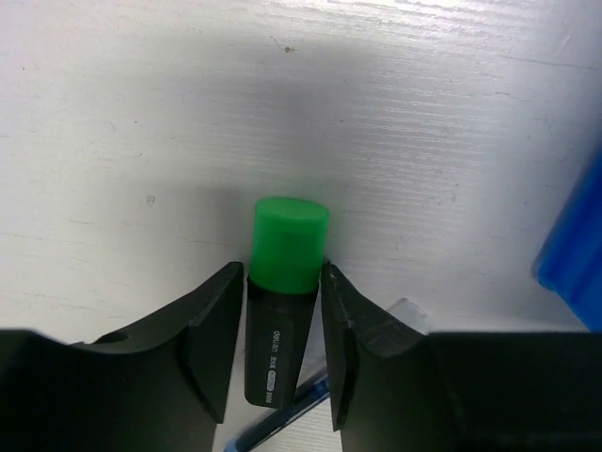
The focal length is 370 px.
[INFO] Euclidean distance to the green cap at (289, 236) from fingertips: 1 inch
